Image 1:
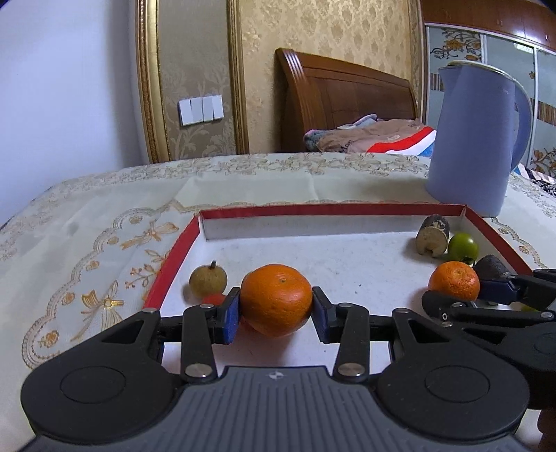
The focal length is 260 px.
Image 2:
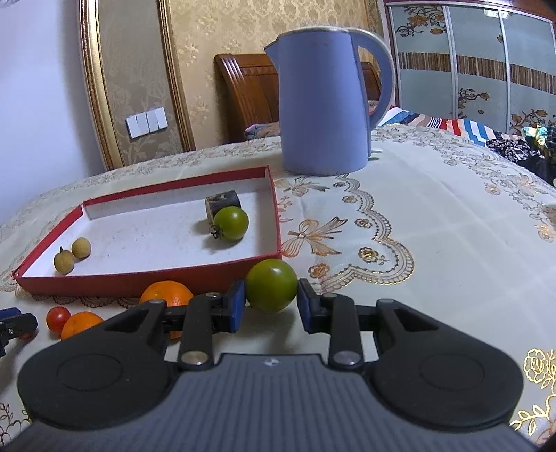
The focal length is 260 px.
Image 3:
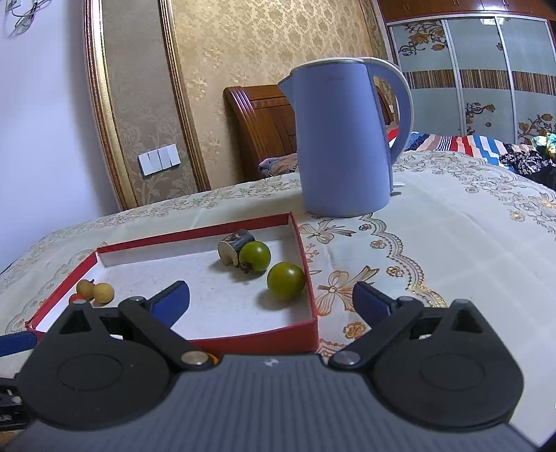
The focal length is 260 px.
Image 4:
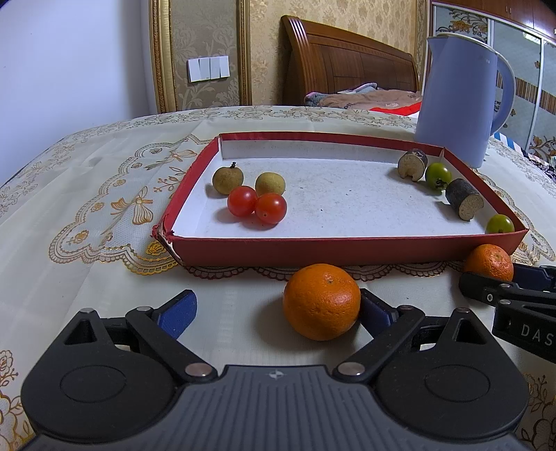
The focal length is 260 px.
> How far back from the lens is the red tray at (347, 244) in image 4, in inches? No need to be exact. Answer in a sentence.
Judging by eye, the red tray at (347, 244) in image 4 is 6 inches from the camera.
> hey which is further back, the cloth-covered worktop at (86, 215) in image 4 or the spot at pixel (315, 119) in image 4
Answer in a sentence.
Looking at the cloth-covered worktop at (86, 215) in image 4 and the spot at pixel (315, 119) in image 4, the one further back is the spot at pixel (315, 119) in image 4.
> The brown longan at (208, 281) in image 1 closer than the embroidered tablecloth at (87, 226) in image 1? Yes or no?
yes
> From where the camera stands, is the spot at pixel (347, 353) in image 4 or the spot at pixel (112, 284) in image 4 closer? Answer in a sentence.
Comparing the spot at pixel (347, 353) in image 4 with the spot at pixel (112, 284) in image 4, the nearer to the camera is the spot at pixel (347, 353) in image 4.
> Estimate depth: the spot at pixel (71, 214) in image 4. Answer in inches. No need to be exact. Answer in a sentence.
The range from the camera to the spot at pixel (71, 214) in image 4 is 9 inches.
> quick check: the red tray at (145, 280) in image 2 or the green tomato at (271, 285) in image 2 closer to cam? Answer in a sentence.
Out of the red tray at (145, 280) in image 2 and the green tomato at (271, 285) in image 2, closest to the camera is the green tomato.
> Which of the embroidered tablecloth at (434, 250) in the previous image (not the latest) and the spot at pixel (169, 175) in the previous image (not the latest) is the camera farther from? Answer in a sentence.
In terms of distance to the camera, between the embroidered tablecloth at (434, 250) in the previous image (not the latest) and the spot at pixel (169, 175) in the previous image (not the latest) the larger belongs to the spot at pixel (169, 175) in the previous image (not the latest).
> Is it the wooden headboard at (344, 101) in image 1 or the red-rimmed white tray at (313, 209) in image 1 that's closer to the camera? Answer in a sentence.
When the wooden headboard at (344, 101) in image 1 and the red-rimmed white tray at (313, 209) in image 1 are compared by distance to the camera, the closer is the red-rimmed white tray.
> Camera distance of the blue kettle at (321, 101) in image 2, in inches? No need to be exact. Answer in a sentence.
Along the camera's viewing axis, the blue kettle at (321, 101) in image 2 is 13 inches out.
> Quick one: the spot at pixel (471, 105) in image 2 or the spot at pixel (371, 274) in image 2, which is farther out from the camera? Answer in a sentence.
From the camera's viewpoint, the farther of the spot at pixel (371, 274) in image 2 and the spot at pixel (471, 105) in image 2 is the spot at pixel (471, 105) in image 2.
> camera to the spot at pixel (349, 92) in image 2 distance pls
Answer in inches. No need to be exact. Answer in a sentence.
The depth of the spot at pixel (349, 92) in image 2 is 13 inches.
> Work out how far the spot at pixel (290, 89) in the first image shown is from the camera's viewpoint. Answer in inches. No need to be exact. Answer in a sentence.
The spot at pixel (290, 89) in the first image shown sits 41 inches from the camera.
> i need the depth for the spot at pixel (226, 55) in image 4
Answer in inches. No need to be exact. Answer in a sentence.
Looking through the camera, the spot at pixel (226, 55) in image 4 is about 32 inches away.
